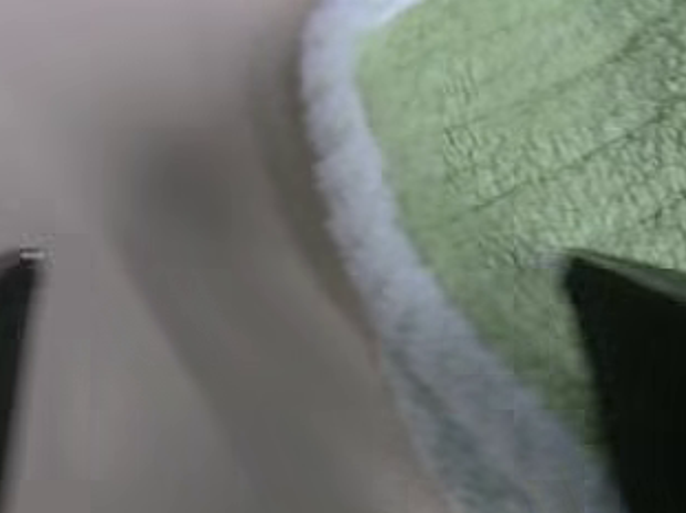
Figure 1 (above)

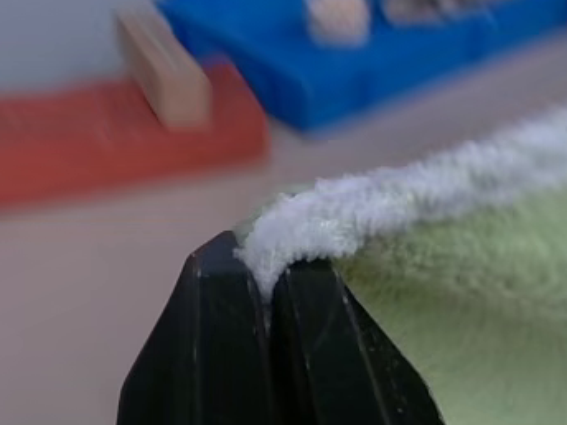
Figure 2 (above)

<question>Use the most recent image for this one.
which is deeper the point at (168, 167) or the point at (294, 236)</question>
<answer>The point at (168, 167).</answer>
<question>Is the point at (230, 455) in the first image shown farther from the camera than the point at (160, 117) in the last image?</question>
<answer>Nope.</answer>
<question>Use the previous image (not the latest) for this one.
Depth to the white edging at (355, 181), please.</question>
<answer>Around 13.4 cm.</answer>
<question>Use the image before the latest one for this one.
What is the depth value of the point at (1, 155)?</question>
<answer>Around 13.9 cm.</answer>
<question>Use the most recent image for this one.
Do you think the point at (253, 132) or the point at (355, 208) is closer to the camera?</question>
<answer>The point at (355, 208).</answer>
